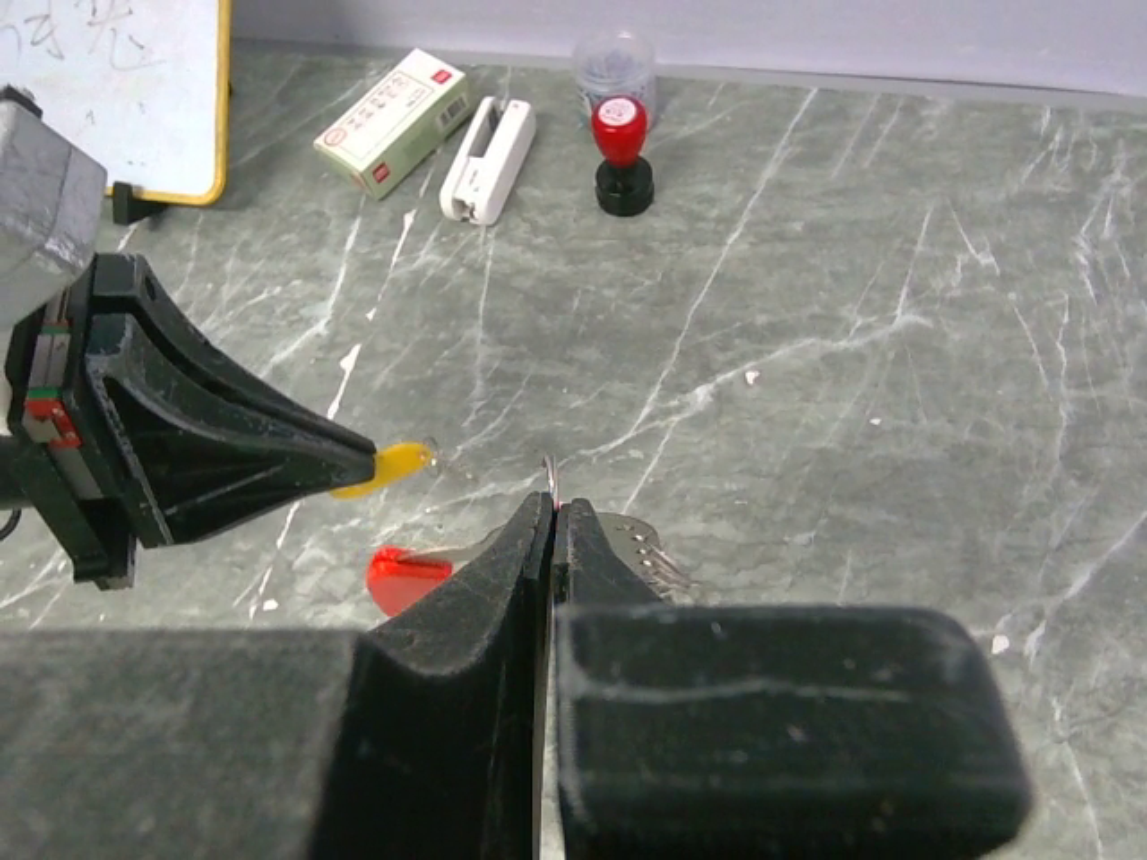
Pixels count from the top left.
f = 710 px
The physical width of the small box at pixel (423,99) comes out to 6.1 cm.
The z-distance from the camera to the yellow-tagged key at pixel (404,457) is 30.2 cm.
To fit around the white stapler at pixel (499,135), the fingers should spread 4.3 cm.
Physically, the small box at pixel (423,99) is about 11.5 cm in length.
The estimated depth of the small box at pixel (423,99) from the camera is 51.4 cm.
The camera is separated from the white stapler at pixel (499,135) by 50.2 cm.
